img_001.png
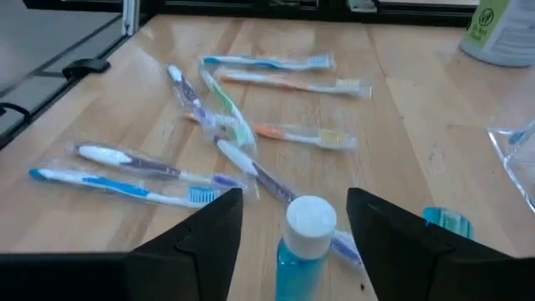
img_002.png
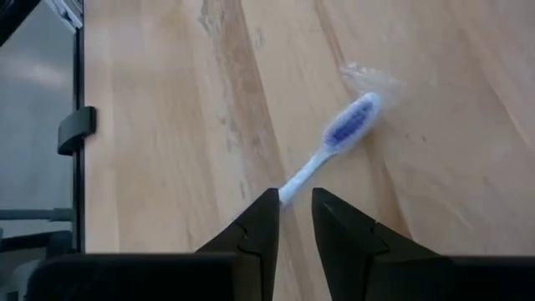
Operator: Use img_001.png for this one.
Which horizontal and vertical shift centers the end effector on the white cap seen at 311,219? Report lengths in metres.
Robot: right 0.008, down 0.014
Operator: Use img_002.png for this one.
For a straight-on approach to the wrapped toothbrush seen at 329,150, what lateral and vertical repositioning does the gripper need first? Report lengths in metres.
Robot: right 0.019, up 0.010
